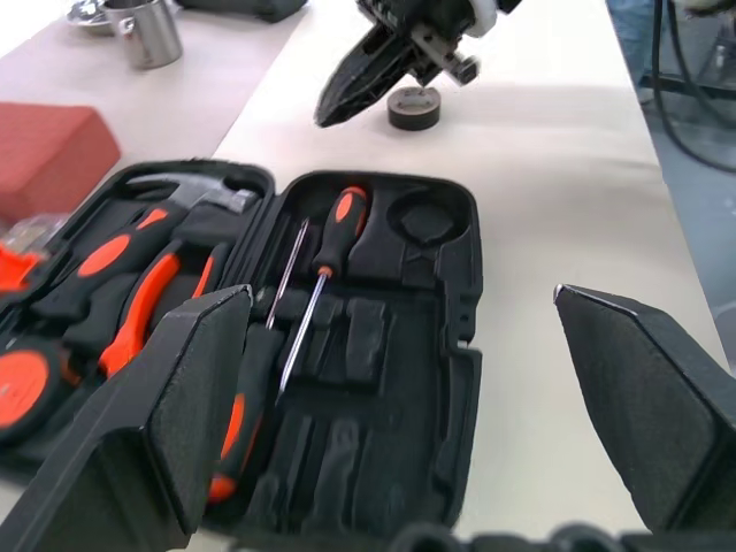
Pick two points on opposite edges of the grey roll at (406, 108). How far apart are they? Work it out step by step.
Real size ≈ 4.6 cm
Edges: (388, 108), (439, 108)
Size in pixels = 439 − 388 = 51 px
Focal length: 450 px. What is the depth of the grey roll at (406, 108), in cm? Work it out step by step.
Distance = focal length × real size / size in pixels = 450 × 4.6 / 51 = 40.6 cm
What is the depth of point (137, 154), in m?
0.421
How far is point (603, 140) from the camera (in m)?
0.380
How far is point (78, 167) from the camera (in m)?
0.372
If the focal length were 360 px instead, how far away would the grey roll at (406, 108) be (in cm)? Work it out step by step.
Distance = focal length × real size / size in pixels = 360 × 4.6 / 51 = 32.5 cm
